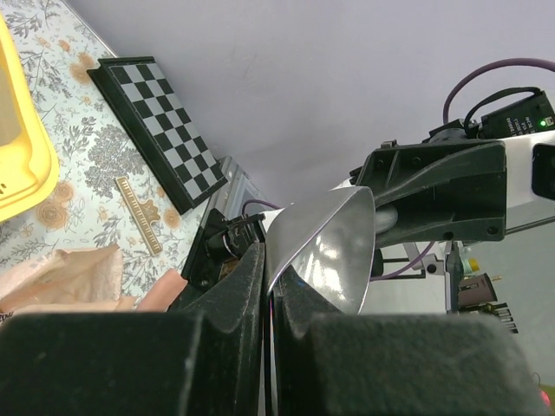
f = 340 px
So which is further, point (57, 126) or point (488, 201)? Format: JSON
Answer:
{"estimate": "point (57, 126)"}
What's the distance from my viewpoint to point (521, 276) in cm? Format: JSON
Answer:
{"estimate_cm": 246.1}
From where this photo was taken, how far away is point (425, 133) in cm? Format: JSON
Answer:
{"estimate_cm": 78.5}
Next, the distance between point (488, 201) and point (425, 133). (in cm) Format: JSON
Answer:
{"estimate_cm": 57.9}
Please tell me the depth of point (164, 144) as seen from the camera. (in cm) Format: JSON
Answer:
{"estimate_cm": 66.5}
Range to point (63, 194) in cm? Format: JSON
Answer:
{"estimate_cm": 50.0}
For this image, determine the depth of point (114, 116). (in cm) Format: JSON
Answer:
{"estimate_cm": 63.5}
